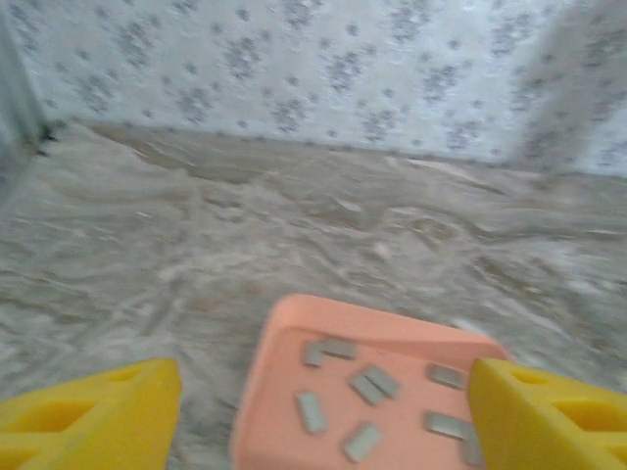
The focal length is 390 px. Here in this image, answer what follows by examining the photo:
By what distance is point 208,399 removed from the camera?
0.274m

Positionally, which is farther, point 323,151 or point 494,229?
point 323,151

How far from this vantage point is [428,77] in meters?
0.452

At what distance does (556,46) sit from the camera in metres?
0.431

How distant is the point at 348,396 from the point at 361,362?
0.030 meters

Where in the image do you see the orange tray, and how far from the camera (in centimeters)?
(279, 362), 29.7 centimeters

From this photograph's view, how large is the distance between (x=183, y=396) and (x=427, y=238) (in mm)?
282

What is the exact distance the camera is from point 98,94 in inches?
17.89

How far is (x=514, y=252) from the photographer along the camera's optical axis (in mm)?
423

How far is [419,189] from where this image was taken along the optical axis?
0.474 m

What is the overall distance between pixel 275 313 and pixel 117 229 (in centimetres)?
19.1

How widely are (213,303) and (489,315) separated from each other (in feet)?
0.830

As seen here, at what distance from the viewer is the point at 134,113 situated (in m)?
0.473

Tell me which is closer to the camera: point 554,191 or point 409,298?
point 409,298

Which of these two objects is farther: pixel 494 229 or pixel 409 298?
pixel 494 229

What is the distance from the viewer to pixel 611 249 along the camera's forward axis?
0.451m

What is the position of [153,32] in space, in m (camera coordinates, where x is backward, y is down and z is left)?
(-0.408, -0.217, 0.177)

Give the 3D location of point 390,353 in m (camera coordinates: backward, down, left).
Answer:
(-0.316, 0.097, -0.059)
